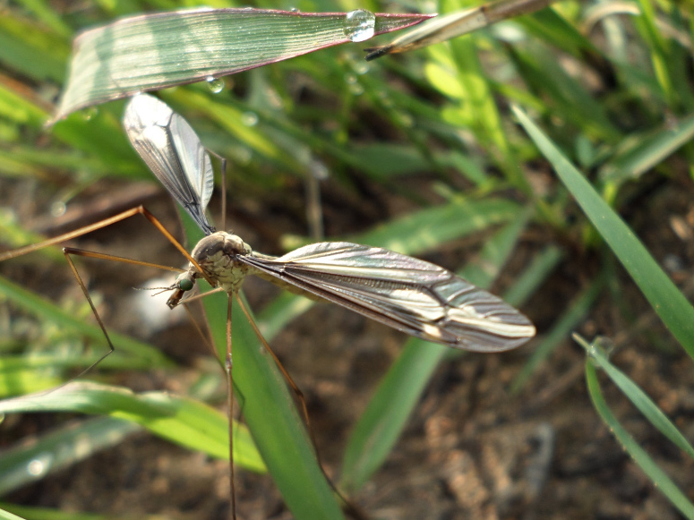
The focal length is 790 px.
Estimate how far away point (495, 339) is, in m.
0.057
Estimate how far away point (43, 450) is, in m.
0.087
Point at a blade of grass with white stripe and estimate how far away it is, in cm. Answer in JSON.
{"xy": [197, 49], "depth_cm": 6.4}
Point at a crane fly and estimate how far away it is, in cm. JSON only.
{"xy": [320, 261], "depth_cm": 6.1}
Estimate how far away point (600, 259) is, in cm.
9.0
